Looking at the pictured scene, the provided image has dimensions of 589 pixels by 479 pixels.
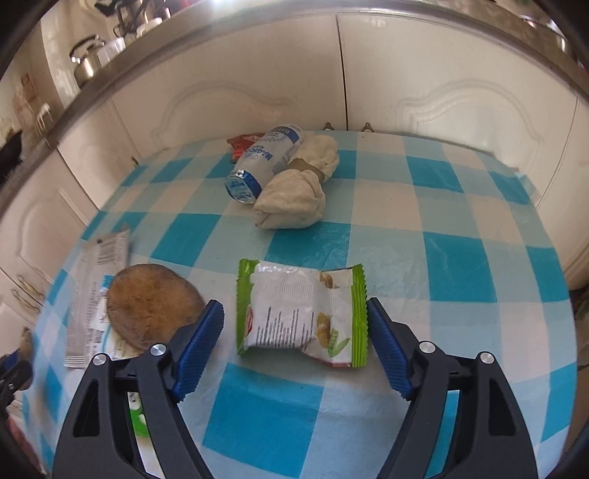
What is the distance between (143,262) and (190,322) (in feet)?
0.34

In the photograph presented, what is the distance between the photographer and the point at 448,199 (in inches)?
6.62

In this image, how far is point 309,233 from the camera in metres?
0.17

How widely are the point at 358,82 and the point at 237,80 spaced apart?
0.513ft

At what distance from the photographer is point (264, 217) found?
15.7 cm

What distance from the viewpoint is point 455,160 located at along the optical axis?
20.4 centimetres

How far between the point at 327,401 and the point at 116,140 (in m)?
0.56

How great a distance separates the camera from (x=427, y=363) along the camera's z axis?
0.06 meters

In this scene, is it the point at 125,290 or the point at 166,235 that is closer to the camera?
the point at 125,290

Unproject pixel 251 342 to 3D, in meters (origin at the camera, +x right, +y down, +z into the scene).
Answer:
(-0.022, 0.047, 0.101)

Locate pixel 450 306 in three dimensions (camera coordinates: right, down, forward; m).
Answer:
(0.095, 0.038, 0.113)

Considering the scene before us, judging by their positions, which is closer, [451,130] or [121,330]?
[121,330]

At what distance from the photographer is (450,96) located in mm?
189

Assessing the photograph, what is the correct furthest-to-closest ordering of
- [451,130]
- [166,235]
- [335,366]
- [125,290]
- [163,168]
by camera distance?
[163,168] > [451,130] > [166,235] > [125,290] > [335,366]

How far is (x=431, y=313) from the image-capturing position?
0.371ft

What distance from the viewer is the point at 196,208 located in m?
0.21

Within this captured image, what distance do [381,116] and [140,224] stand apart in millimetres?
321

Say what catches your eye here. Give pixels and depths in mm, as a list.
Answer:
- red wrapper (239, 142): 251 mm
- small bottle (265, 162): 176 mm
